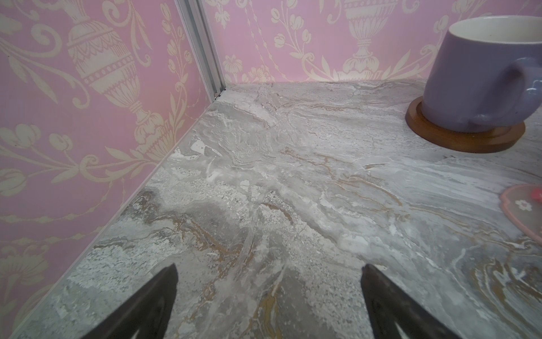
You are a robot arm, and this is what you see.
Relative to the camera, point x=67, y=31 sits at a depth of 22 cm.
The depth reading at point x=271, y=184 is 22 cm.
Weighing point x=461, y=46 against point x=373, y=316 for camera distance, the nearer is point x=373, y=316.
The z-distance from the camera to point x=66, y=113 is 22 cm.
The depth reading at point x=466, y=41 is 18 cm.
